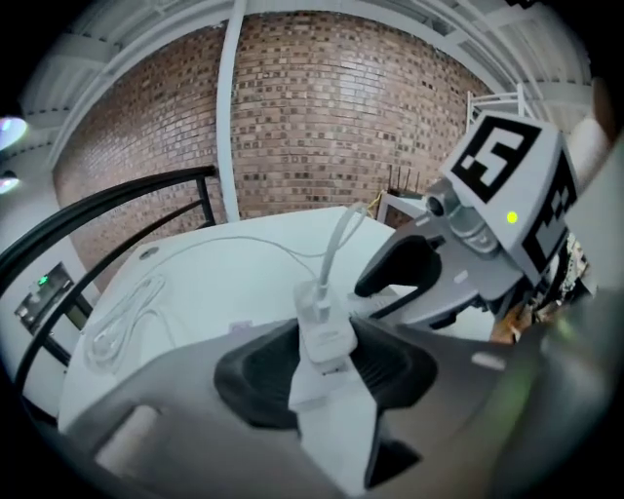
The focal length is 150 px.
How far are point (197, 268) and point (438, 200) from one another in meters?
0.362

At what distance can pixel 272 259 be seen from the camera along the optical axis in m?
0.273

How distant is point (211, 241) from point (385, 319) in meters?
0.401

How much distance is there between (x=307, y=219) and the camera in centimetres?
45.6

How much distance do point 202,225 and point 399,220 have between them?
63.68 inches

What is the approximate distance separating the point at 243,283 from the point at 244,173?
105.7 cm

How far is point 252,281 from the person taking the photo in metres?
0.223

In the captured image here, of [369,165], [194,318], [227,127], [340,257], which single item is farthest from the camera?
[369,165]

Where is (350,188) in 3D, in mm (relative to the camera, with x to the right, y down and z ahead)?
(263, -467, 1098)

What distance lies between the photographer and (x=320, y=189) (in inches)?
42.71

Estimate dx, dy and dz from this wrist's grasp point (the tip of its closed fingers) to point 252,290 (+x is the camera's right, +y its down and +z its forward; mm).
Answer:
(-106, 12, 96)

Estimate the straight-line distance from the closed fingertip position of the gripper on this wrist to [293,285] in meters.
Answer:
0.119

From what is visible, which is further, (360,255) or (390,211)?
(390,211)

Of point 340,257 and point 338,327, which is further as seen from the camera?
point 340,257

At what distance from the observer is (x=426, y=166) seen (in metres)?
1.022

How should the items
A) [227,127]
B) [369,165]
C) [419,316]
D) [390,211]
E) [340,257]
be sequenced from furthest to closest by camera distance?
[390,211], [369,165], [227,127], [340,257], [419,316]

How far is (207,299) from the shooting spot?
0.182m

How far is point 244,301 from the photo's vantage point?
0.188 m

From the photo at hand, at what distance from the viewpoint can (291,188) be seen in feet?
3.486

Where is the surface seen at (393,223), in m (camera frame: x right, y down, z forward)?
(0.715, -0.225, 1.280)

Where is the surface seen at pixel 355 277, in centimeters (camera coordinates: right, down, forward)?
(6.4, 5.0, 23.8)

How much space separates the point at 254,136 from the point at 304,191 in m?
0.545

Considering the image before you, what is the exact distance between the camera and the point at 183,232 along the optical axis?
1.124m

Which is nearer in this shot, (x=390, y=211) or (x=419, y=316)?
(x=419, y=316)

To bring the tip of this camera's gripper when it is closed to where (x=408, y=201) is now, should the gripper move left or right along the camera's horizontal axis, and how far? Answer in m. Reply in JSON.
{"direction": "right", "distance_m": 0.583}

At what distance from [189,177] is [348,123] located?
1111mm

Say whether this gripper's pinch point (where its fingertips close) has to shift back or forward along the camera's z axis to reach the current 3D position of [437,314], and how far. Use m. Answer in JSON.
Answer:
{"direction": "back", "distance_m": 0.035}
